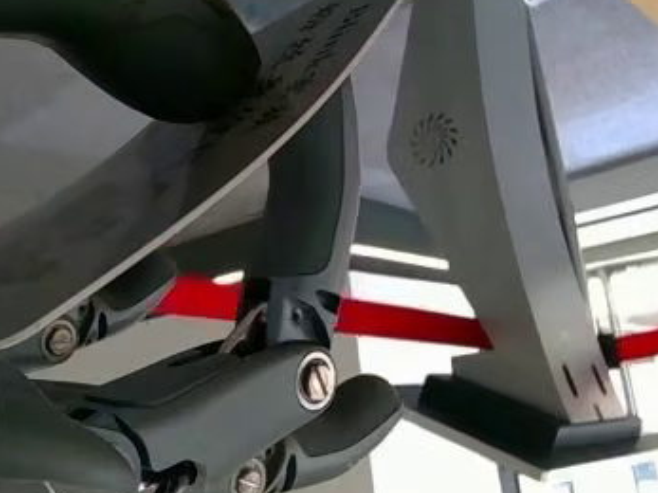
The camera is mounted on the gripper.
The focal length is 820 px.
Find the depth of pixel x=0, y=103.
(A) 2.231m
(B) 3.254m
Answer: (A) 2.231m
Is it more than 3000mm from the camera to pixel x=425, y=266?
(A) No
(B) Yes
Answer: (B) Yes
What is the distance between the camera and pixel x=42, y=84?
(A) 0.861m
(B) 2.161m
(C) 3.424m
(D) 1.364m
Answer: (B) 2.161m
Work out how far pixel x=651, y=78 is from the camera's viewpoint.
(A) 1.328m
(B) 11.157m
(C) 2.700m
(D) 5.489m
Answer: (C) 2.700m
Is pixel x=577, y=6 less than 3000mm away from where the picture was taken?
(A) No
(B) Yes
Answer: (B) Yes
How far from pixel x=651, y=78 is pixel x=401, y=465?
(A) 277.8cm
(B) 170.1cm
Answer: (B) 170.1cm
